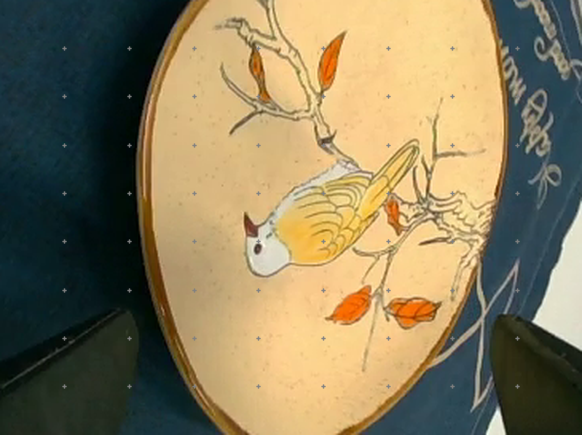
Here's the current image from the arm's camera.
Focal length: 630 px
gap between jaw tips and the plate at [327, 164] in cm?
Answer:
Around 9.4 centimetres.
